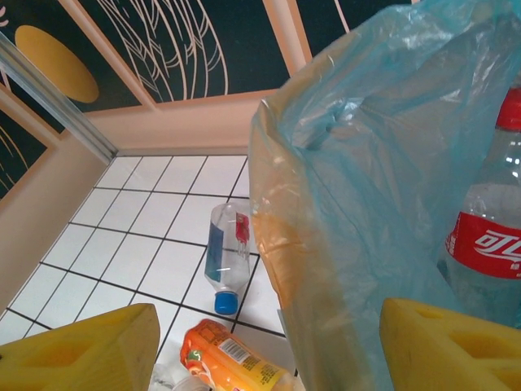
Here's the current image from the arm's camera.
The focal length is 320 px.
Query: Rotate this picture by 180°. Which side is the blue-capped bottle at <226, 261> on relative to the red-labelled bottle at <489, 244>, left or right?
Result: Right
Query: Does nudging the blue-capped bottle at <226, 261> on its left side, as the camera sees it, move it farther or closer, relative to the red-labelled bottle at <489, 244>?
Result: Closer
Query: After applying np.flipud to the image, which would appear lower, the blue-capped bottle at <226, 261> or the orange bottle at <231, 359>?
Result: The blue-capped bottle
